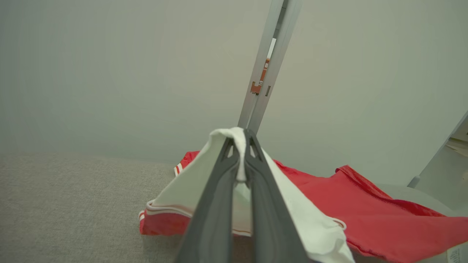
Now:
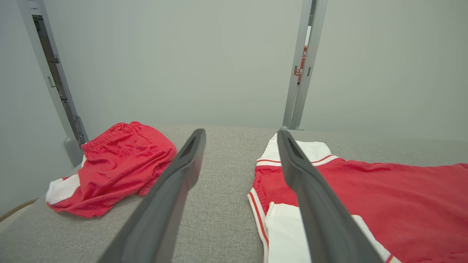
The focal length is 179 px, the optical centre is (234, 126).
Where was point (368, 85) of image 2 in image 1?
[326, 115]
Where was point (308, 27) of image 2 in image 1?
[273, 39]
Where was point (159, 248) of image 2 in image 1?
on the gripper
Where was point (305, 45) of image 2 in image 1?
[268, 58]
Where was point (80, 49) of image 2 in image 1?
out of view
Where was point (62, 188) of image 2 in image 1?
out of view
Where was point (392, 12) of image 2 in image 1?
[361, 40]
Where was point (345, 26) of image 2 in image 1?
[313, 46]
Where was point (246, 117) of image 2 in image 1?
[187, 136]
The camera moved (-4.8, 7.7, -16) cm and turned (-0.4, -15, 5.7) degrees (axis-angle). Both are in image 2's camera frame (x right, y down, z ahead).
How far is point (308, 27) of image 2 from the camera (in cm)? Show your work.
In image 1: (273, 39)
Lens distortion: small
Corrected for the turn = (273, 39) rotated by (0.4, 15, -5.7) degrees = (316, 23)
Disparity in x = 316 - 308 = 8 px, too small to triangulate
Estimated depth ≈ 63.6 cm
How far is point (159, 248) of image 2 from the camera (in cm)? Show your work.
In image 1: it moves with the camera, so can't triangulate
Estimated depth ≈ 5.6 cm
